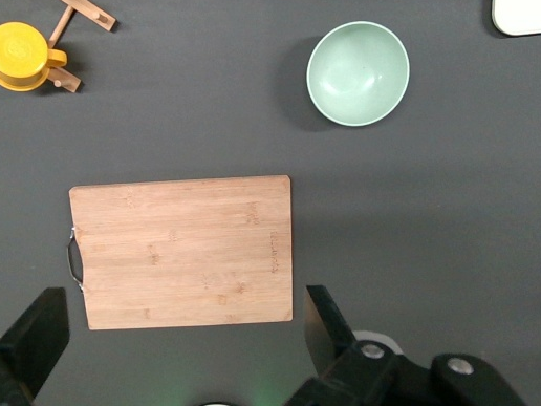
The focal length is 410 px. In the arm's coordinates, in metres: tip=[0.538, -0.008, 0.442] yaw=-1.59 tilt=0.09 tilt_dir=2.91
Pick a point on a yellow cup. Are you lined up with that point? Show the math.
Yellow cup: pixel (19, 57)
Where the gripper would land: (211, 146)
Gap right in the picture ≈ -0.220 m
Gap up in the picture ≈ 0.128 m
Picture right, in the arm's axes = (cos(yaw), sin(yaw)) = (cos(-1.59), sin(-1.59)) = (-0.019, -1.000)
Picture up, in the arm's axes = (-sin(yaw), cos(yaw)) = (1.000, -0.019)
Move = gap right · picture right + gap up · picture up = -0.220 · (-0.019, -1.000) + 0.128 · (1.000, -0.019) = (0.132, 0.218) m
Goal = tip + move = (0.538, -0.008) + (0.132, 0.218) = (0.670, 0.210) m
Distance to move = √(0.132² + 0.218²) = 0.255 m
Lined up (within 0.02 m)? 0.255 ≥ 0.02, so no
